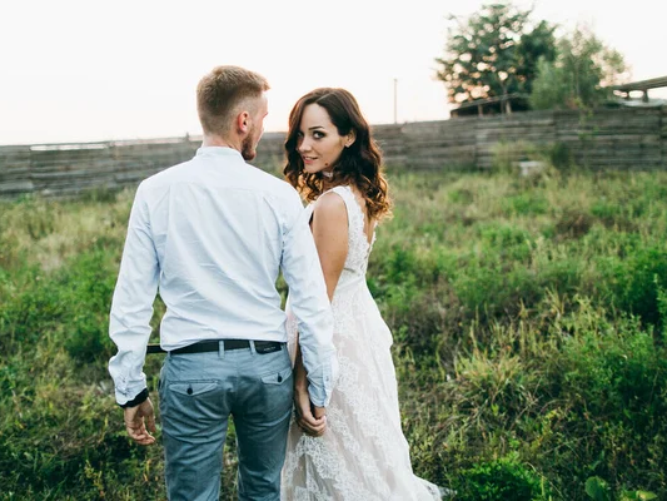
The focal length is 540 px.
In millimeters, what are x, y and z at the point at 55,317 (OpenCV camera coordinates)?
(-2813, 678, 5511)

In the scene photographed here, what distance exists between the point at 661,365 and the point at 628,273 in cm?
166

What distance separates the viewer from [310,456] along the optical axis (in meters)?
2.41

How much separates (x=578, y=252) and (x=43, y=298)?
611 centimetres

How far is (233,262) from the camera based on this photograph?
1976 mm

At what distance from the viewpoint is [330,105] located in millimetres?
2481

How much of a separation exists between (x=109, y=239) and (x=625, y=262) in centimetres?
721

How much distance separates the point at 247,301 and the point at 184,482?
67 cm

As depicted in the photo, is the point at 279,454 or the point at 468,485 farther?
the point at 468,485

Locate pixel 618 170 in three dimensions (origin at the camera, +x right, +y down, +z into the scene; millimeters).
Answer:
(6965, -1939, 13036)

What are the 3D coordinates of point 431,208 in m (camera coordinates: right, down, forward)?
(1.82, -0.78, 10.03)

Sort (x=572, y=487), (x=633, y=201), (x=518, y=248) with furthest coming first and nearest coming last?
1. (x=633, y=201)
2. (x=518, y=248)
3. (x=572, y=487)

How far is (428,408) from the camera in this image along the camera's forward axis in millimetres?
3817

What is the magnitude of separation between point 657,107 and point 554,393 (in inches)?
482

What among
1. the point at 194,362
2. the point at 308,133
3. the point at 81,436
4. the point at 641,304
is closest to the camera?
the point at 194,362

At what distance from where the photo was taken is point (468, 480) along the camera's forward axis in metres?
2.89

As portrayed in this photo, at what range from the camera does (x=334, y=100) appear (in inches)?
98.1

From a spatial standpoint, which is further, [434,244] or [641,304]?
[434,244]

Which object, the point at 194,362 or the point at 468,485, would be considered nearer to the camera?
the point at 194,362

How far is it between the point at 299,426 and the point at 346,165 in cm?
122

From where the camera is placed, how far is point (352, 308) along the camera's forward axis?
2534 millimetres

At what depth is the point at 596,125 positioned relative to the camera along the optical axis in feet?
45.4

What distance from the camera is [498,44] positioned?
35314mm
